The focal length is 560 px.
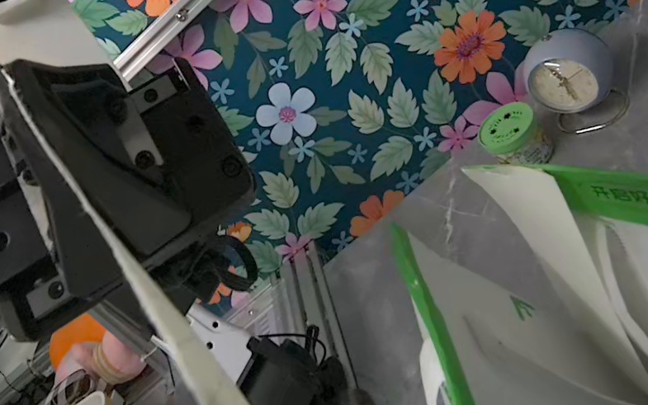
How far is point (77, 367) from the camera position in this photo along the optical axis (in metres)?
0.94

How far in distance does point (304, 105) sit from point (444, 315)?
52.4 centimetres

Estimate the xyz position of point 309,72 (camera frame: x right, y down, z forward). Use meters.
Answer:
(-0.021, -0.173, 0.769)

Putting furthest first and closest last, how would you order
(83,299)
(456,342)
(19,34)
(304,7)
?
(304,7)
(456,342)
(19,34)
(83,299)

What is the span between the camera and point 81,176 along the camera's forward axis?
6.65 inches

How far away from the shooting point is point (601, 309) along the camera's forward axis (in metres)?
0.33

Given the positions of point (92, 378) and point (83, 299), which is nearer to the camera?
point (83, 299)

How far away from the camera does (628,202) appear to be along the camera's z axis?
27.0 centimetres

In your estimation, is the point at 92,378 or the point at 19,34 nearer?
the point at 19,34

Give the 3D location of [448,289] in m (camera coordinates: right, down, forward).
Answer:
(0.066, 0.041, 0.332)

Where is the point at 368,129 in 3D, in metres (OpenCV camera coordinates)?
(0.061, -0.104, 0.821)

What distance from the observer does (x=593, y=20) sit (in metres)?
0.79

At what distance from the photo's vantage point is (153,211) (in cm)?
18.9

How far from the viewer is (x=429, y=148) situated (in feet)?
2.78

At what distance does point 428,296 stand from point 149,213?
0.520ft

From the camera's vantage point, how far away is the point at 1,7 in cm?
19.9

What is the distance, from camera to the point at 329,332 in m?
0.74

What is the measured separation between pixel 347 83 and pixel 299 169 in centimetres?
14.0

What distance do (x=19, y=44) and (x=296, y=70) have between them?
57.5cm

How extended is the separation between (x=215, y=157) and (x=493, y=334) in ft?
0.61

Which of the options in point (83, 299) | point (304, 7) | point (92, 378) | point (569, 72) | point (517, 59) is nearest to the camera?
point (83, 299)

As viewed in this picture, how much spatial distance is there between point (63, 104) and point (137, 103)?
0.04 meters

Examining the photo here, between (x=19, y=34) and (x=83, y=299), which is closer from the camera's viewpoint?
(x=83, y=299)
